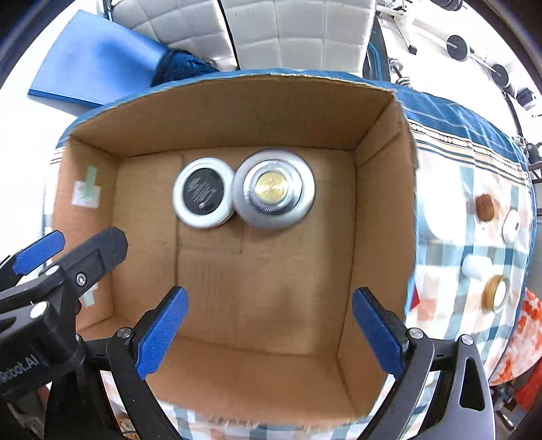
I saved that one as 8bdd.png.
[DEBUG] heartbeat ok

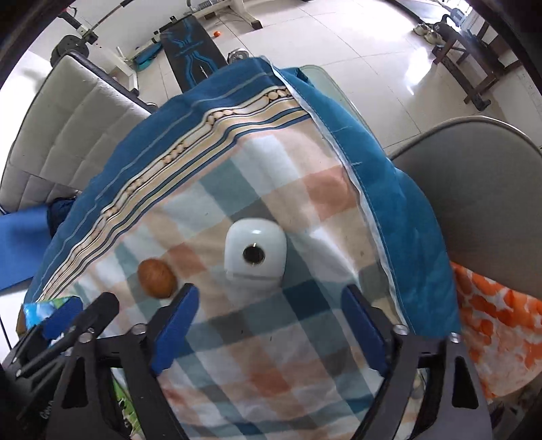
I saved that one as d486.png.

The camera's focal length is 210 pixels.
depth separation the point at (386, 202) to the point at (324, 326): 1.4 inches
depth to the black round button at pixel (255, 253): 5.7 inches
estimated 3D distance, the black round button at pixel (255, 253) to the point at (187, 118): 4.9 inches
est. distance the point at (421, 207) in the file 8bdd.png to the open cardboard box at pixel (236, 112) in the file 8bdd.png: 8.4 inches
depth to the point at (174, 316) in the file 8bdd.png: 3.7 inches
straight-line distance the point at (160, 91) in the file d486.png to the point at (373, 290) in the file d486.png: 59.2 inches
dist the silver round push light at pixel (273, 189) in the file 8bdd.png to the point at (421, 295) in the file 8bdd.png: 8.9 inches
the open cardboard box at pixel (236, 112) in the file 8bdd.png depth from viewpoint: 6.2 inches
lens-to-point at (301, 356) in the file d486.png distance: 6.5 inches
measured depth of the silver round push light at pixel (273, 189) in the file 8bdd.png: 6.4 inches
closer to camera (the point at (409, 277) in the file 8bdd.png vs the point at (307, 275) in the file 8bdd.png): the point at (409, 277) in the file 8bdd.png
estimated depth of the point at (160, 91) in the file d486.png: 39.7 inches
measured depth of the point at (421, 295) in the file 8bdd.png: 8.1 inches
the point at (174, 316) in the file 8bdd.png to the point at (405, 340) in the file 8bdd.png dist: 4.3 inches
